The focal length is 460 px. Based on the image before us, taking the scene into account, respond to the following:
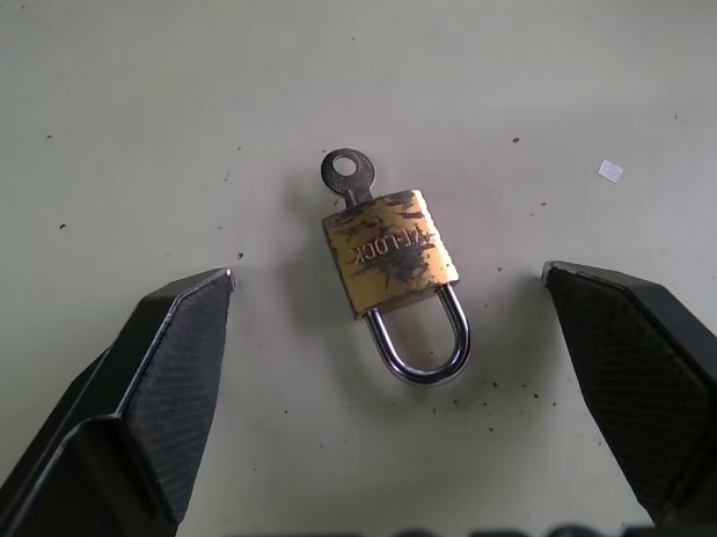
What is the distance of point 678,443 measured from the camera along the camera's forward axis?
2.52 inches

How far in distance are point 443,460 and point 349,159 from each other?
0.234ft

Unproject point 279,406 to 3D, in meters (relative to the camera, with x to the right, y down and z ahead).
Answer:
(-0.017, 0.029, 0.095)

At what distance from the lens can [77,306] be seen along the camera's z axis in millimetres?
101

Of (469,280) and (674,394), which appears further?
(469,280)

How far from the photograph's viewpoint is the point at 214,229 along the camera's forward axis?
0.108 meters

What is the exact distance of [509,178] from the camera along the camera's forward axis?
115 millimetres

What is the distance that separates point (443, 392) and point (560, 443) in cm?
2.6

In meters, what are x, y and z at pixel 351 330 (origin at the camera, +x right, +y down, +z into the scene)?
(-0.002, 0.014, 0.102)

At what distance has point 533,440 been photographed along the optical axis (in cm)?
9.5

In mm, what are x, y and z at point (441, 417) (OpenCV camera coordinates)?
(18, 31, 96)

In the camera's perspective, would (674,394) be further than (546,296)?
No

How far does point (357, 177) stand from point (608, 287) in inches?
2.30

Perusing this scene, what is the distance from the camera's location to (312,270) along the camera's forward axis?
0.106m

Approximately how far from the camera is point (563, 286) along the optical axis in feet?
0.300

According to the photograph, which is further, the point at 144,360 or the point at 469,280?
the point at 469,280

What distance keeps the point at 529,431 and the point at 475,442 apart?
0.039 feet

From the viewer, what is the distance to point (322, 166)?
110 mm

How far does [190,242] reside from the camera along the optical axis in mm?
107
